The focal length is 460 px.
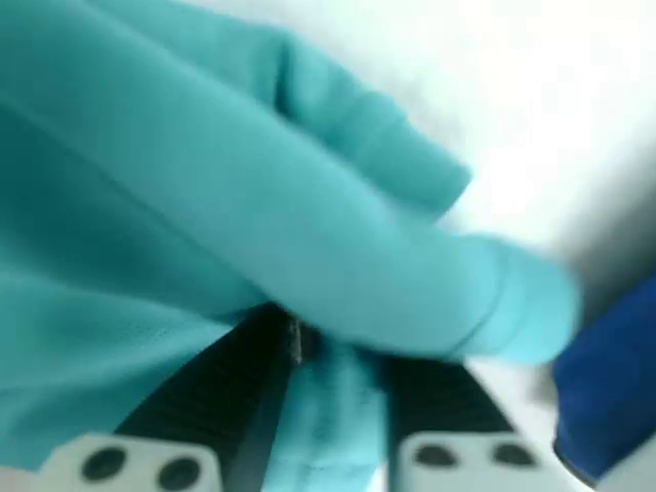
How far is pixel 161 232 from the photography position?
10.7cm

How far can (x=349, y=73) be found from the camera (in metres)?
0.08

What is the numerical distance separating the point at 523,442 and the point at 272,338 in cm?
5.6

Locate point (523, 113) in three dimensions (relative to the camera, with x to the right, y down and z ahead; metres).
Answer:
(0.035, -0.022, 0.081)

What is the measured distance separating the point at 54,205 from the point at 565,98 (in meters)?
0.11

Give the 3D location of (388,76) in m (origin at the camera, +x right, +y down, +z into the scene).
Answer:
(0.011, -0.028, 0.080)

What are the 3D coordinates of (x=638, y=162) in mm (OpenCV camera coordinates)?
(57, -14, 84)

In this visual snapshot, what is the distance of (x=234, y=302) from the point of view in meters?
0.12

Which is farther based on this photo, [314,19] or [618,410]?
[618,410]

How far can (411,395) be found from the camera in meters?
0.09

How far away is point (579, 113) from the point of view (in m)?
0.08

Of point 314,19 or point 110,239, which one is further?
point 110,239

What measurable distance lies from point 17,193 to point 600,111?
0.384 ft

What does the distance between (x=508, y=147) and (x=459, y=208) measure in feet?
0.05

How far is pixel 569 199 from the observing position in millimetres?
90

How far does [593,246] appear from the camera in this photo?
9.6cm

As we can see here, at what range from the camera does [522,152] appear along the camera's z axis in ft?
0.28

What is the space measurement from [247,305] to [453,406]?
56 millimetres

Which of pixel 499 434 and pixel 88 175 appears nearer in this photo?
pixel 499 434

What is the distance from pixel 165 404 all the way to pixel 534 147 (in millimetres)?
83

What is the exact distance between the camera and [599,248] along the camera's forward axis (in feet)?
0.31
